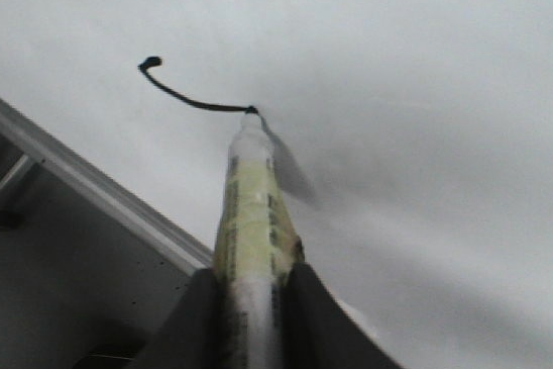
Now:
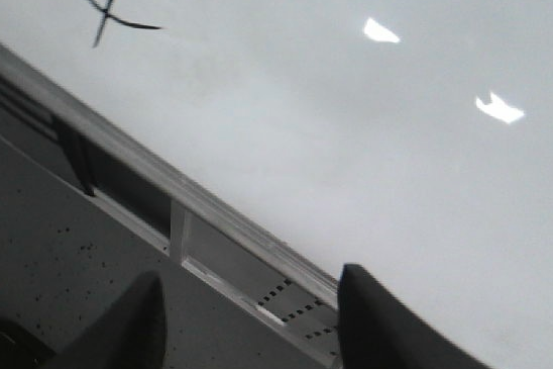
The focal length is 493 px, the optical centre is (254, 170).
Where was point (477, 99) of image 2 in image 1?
out of view
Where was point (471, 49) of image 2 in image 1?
out of view
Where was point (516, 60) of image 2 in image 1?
out of view
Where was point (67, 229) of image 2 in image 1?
hidden
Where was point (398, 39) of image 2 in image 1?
out of view
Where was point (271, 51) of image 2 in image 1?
[475, 142]
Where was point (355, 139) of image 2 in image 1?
out of view
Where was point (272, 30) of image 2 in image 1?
[477, 104]
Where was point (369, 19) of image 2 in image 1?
out of view
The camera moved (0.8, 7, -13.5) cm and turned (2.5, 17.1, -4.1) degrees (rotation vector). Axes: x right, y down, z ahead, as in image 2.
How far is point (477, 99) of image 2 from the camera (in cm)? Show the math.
Match in image 1: out of view, so can't triangulate
Depth ≈ 25.6 cm
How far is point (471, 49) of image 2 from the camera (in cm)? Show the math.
Match in image 1: out of view, so can't triangulate
Depth ≈ 24.9 cm
